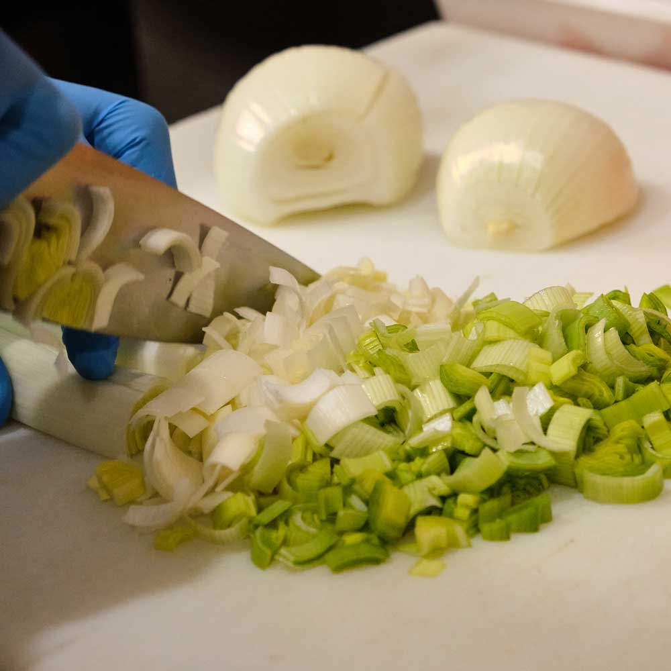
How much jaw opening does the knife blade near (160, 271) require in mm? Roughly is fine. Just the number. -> 49
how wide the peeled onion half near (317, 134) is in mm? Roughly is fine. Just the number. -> 85
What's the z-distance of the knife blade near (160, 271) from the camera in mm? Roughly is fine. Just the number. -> 448
